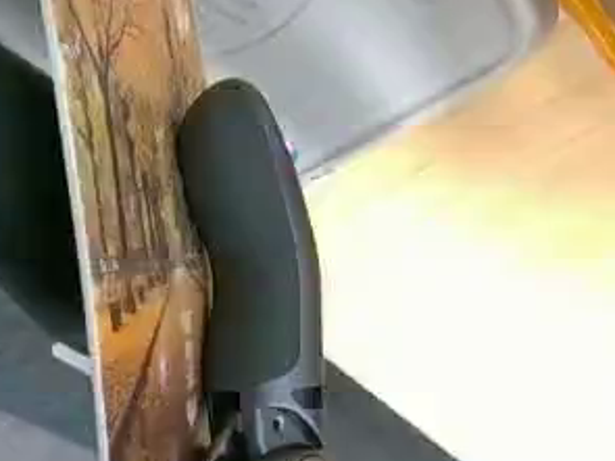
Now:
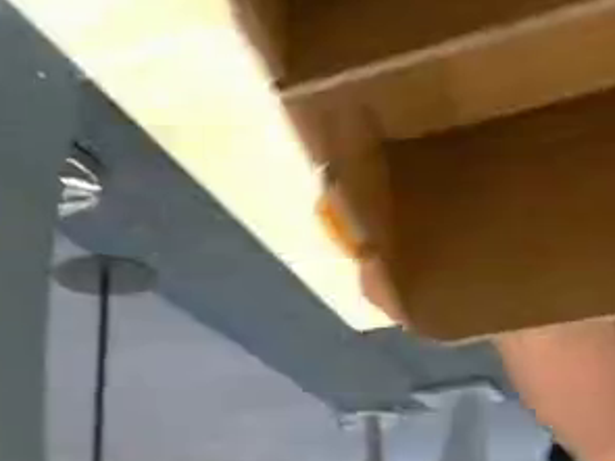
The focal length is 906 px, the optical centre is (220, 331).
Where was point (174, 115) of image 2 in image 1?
[463, 418]
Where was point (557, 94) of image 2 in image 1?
out of view
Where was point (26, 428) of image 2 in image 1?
out of view
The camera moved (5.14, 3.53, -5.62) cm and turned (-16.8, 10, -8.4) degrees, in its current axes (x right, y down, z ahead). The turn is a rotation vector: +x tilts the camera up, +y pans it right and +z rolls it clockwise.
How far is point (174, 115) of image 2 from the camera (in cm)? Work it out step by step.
Match in image 1: (463, 418)
Lens distortion: small
Corrected for the turn = (463, 418) rotated by (16.8, -10, 8.4) degrees = (305, 174)
Parallax in x = 305 - 174 = 131 px
Pixels from centre = 305 - 220 = 85 px
Depth = (focal length · move right - pixels from centre · move ahead) / parallax = (906 · 5.14 - 85 · (-5.62)) / 131 = (4656.84 - (-477.7)) / 131 = 5134.54 / 131 = 39.2 cm
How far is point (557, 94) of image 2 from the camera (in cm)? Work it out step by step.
Match in image 1: out of view, so can't triangulate
Depth by eye ≈ 23.9 cm
